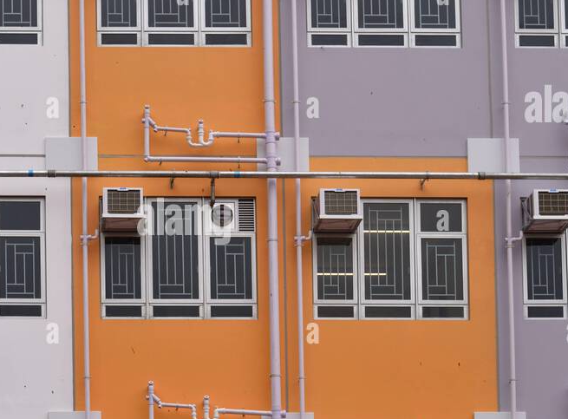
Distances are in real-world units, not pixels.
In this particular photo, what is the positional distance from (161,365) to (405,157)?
414 cm

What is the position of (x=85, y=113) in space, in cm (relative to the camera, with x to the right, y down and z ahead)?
(-254, -123, 2393)

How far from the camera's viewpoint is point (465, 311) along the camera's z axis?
24084 mm

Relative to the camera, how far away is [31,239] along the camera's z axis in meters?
23.8

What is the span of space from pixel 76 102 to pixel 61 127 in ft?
1.25

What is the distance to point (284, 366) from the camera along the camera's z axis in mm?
23629

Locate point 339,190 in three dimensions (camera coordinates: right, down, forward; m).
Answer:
(0.70, -0.24, 23.74)

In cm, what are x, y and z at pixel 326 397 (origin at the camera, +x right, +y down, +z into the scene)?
(54, 238, 2368)

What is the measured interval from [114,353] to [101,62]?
3765 millimetres

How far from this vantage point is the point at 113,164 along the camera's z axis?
24.0m

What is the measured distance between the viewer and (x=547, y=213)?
939 inches

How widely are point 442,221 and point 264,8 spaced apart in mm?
3602

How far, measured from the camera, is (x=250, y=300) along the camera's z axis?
2391 cm

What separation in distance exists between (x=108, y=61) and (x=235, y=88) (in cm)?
167

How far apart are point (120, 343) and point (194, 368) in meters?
0.99

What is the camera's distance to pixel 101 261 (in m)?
23.7

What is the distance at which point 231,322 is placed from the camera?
23781 millimetres

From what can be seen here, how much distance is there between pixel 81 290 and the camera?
23612 millimetres
